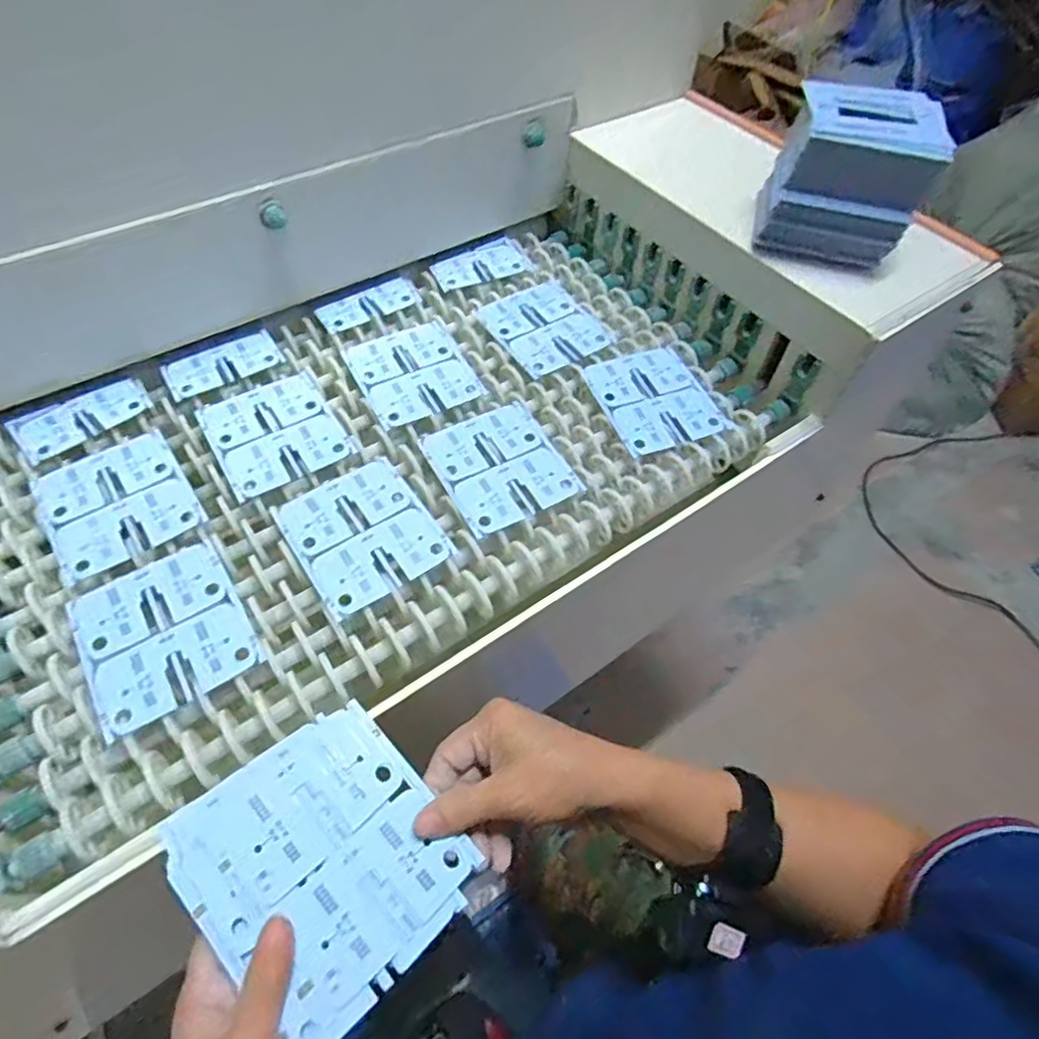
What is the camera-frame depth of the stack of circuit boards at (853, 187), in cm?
55.7
